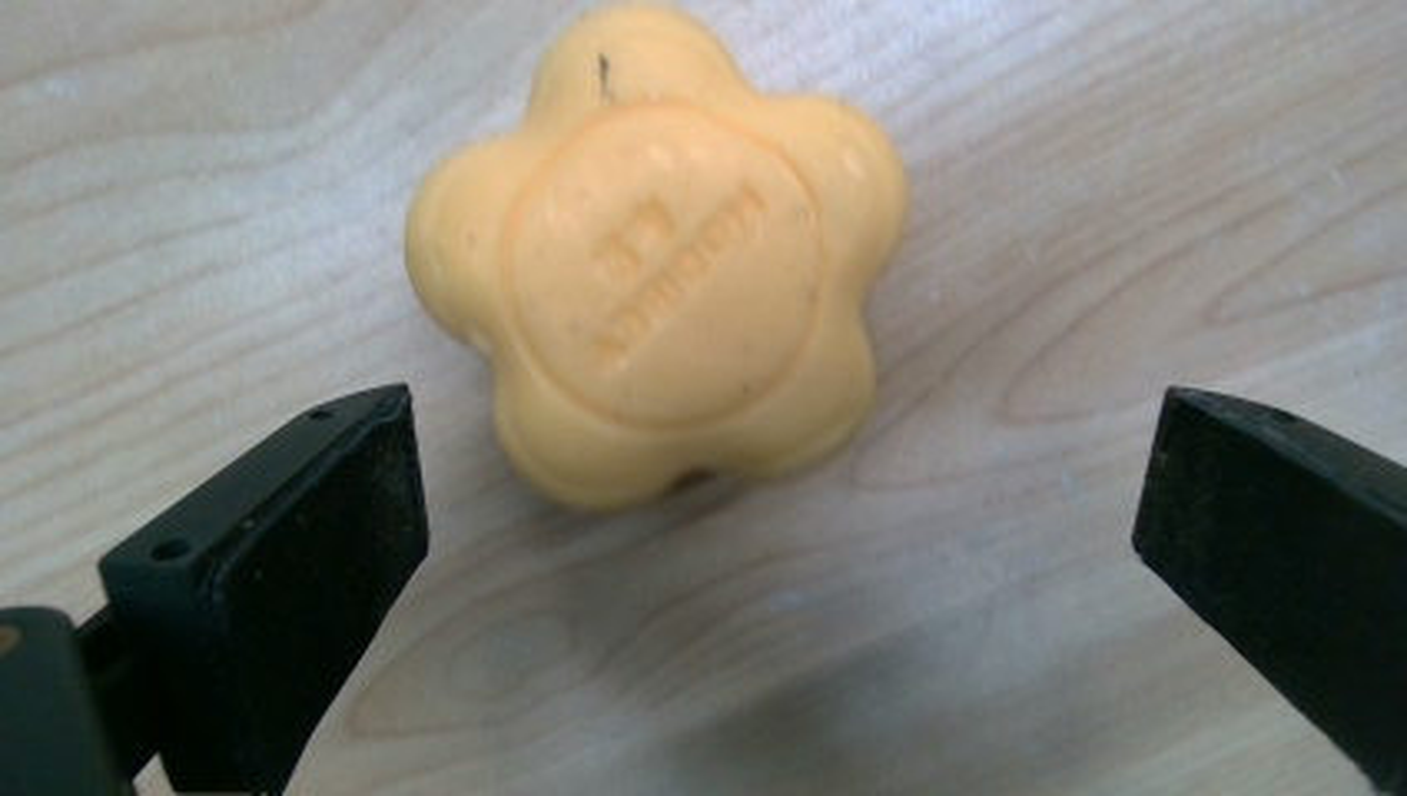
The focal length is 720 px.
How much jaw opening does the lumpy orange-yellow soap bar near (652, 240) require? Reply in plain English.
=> Edge to edge, the lumpy orange-yellow soap bar near (652, 240) spans 5.8 cm.
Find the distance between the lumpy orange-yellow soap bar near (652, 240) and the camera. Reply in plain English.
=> Looking through the camera, the lumpy orange-yellow soap bar near (652, 240) is about 8.1 cm away.
